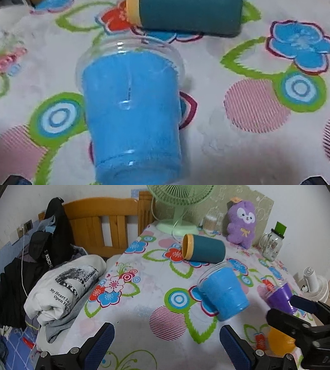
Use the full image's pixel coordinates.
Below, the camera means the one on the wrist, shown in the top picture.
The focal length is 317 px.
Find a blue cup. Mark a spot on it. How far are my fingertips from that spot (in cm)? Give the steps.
Where the fingertips would meet: at (168, 176), depth: about 12.9 cm
Blue cup: at (131, 117), depth: about 17.8 cm
Ahead = object depth - fingertip depth = 17.8 - 12.9 = 4.9 cm
Right of the fingertips: about -2.1 cm
Down from the fingertips: about -2.1 cm
Total distance = sqrt(ahead^2 + right^2 + down^2) = sqrt(4.9^2 + (-2.1)^2 + (-2.1)^2) = 5.7 cm
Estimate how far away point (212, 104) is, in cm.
24.9
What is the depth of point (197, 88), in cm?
26.2
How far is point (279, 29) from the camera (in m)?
0.307
